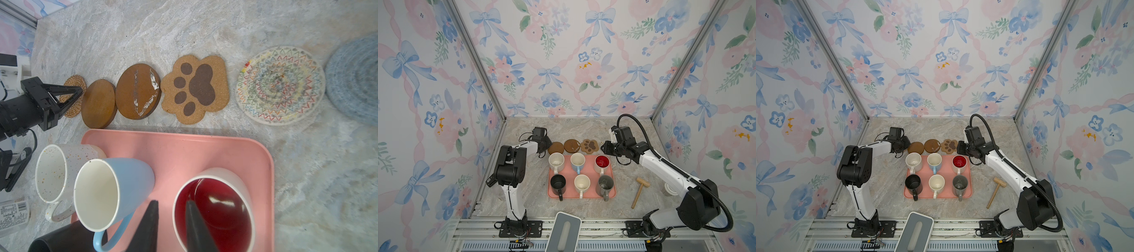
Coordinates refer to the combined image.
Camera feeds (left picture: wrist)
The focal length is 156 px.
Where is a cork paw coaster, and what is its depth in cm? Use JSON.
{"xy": [196, 88], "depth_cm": 27.7}
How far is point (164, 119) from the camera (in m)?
0.301
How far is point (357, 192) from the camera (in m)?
0.179
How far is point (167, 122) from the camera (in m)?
0.296
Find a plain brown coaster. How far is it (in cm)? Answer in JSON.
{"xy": [98, 104], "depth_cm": 36.6}
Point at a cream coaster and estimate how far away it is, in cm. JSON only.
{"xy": [280, 84], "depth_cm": 22.1}
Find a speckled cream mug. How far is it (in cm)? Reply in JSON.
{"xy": [56, 171], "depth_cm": 30.7}
